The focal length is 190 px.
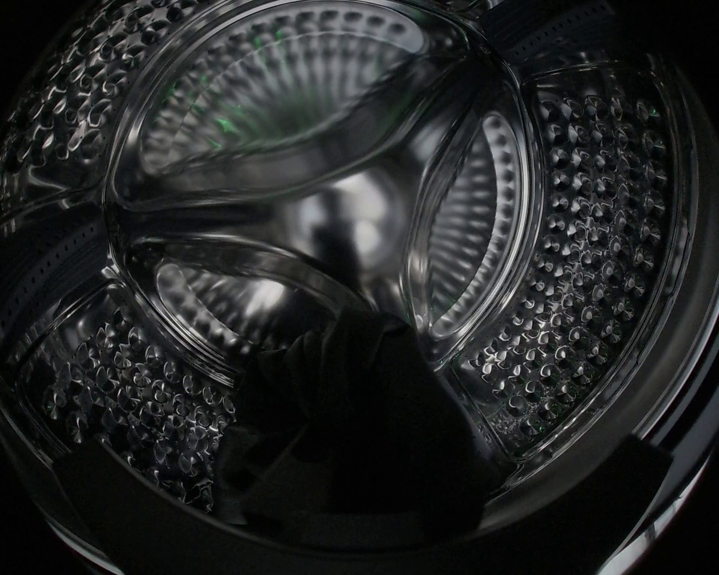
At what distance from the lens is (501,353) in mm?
221

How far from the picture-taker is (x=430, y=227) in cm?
17.1

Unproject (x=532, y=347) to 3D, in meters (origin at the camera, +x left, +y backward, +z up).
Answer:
(-0.214, -0.185, -0.075)

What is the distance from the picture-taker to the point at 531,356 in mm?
181

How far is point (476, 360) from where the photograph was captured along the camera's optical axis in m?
0.249

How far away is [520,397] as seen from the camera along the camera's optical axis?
171mm

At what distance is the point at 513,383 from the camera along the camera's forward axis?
0.614 feet

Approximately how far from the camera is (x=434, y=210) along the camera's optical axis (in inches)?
6.43

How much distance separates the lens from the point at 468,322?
265mm

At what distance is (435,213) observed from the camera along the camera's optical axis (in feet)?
0.544
